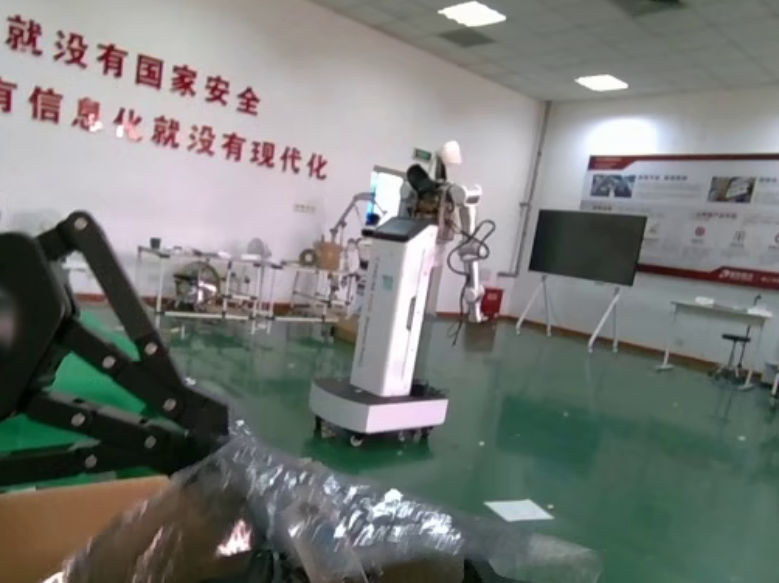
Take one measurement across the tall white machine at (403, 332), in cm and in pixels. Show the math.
True size ≈ 136.2 cm
Endpoints: (367, 436), (456, 185)
Size in pixels = √((456 − 367)² + (436 − 185)²) = 266 px
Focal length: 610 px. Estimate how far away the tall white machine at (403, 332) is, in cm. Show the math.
Distance = focal length × true size ÷ size in pixels = 610 × 136.2 ÷ 266 = 312.3 cm
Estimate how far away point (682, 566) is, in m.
2.385
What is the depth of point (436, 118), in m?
7.097
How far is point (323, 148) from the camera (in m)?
6.418
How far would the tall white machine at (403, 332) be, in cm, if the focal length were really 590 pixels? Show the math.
Distance = focal length × true size ÷ size in pixels = 590 × 136.2 ÷ 266 = 302.1 cm
